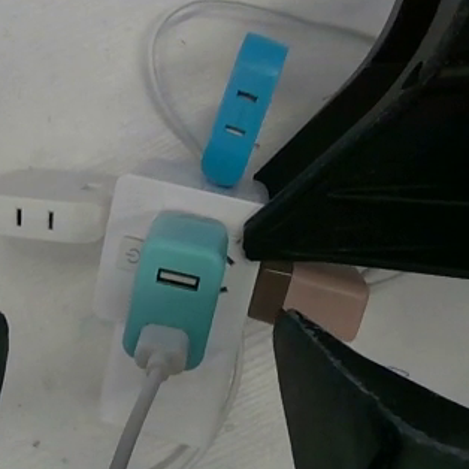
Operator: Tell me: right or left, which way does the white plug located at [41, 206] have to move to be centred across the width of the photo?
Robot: right
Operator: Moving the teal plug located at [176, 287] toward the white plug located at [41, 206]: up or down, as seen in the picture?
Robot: up
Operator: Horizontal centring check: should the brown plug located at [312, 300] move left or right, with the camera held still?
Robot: left
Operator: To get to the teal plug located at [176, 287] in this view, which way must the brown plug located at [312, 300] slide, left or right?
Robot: left
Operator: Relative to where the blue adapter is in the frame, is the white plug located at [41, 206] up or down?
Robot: down
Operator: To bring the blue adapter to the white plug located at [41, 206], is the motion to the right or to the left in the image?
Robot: left
